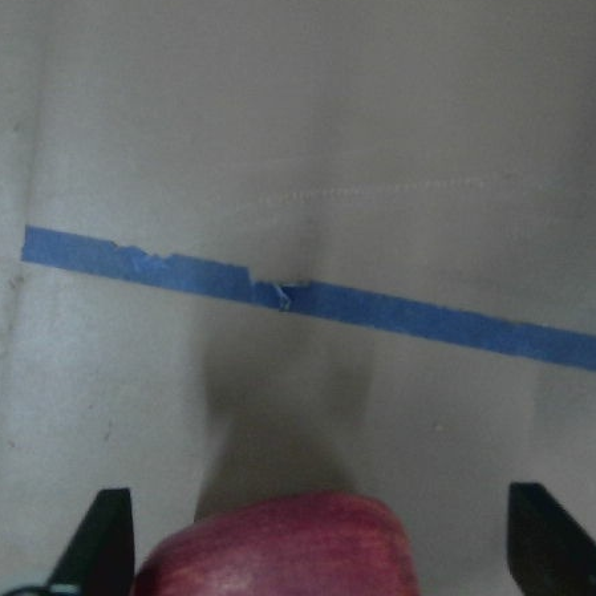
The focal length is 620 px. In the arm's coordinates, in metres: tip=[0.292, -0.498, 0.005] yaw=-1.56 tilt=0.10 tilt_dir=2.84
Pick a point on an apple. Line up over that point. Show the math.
Apple: pixel (319, 543)
Going straight down, the gripper lands at: (316, 499)
Gap right in the image ≈ -0.001 m
Gap up in the image ≈ 0.002 m
Image right, in the arm's axes = (cos(yaw), sin(yaw)) = (cos(-1.56), sin(-1.56)) = (0.011, -1.000)
Image up, in the arm's axes = (-sin(yaw), cos(yaw)) = (1.000, 0.011)
Move = gap right * image right + gap up * image up = -0.001 * (0.011, -1.000) + 0.002 * (1.000, 0.011) = (0.002, 0.001) m
Goal = tip + move = (0.292, -0.498) + (0.002, 0.001) = (0.294, -0.497) m
Distance to move = sqrt(0.002^2 + 0.001^2) = 0.002 m
Lined up to begin with (within 0.02 m)? 0.002 < 0.02, so yes
